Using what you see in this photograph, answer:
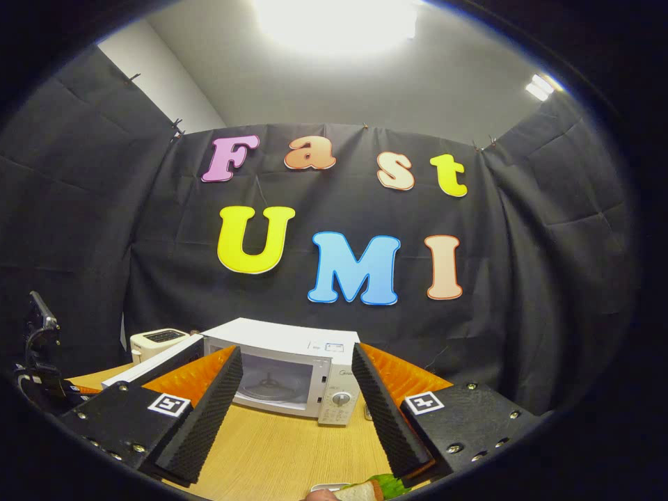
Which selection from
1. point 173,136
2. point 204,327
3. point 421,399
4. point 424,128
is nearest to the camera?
point 421,399

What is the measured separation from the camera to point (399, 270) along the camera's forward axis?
2.780 ft

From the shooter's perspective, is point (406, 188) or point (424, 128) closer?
point (406, 188)

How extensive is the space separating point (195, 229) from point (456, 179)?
49.47 inches

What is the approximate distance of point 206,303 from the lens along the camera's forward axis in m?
0.761

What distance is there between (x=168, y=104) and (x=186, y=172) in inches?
50.05

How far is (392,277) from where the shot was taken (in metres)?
0.841

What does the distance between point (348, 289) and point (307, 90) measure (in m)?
2.123

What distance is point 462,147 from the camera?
1.003 meters

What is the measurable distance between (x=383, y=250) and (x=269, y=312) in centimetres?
51.8

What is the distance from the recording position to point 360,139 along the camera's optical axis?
0.986 meters

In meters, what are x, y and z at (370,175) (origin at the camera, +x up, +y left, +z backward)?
(0.378, -0.172, -0.935)

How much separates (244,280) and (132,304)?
0.584 metres

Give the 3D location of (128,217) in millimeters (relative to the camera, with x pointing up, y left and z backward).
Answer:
(191, 960, -709)

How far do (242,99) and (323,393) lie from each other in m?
2.703

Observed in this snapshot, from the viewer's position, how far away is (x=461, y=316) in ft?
2.603

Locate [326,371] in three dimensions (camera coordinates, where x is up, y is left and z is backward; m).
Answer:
(-0.303, 0.006, -0.426)

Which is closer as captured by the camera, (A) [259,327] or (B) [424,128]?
(A) [259,327]

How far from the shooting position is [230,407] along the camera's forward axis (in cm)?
40.3

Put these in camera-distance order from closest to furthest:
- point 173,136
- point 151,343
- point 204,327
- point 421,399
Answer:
1. point 421,399
2. point 151,343
3. point 204,327
4. point 173,136

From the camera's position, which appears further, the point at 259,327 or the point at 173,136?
the point at 173,136

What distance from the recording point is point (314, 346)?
1.651 feet

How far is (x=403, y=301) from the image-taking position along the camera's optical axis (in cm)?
81.9
